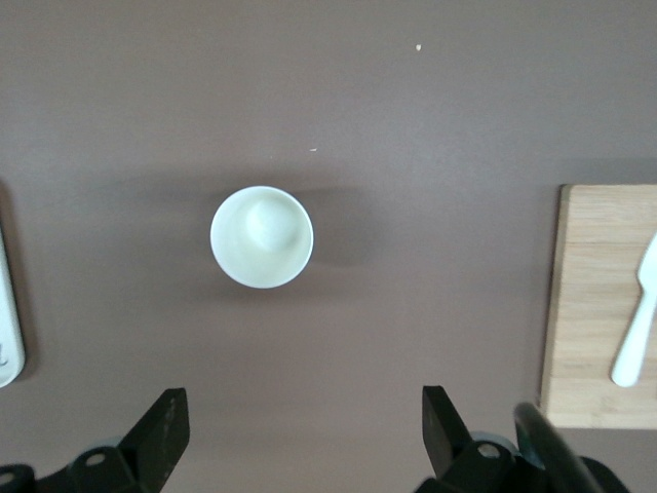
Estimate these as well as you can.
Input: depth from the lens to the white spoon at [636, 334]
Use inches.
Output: 14.4 inches
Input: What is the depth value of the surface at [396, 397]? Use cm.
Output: 40.1 centimeters
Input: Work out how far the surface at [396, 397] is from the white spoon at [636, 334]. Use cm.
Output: 23.2 centimeters
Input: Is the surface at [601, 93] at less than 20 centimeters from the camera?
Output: nope
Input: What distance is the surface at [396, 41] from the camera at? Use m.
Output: 0.343 meters
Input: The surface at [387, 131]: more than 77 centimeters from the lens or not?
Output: nope
